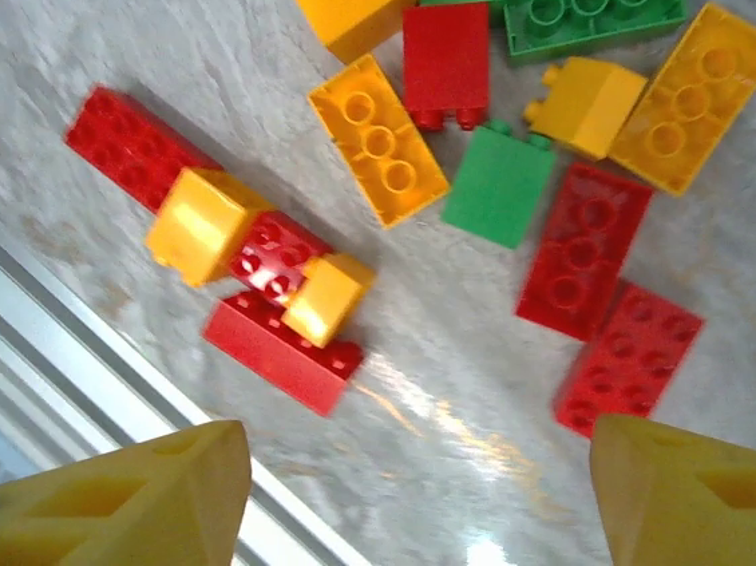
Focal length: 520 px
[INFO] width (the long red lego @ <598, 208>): 3 cm
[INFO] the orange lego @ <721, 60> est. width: 3 cm
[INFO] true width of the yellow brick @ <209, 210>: 3 cm
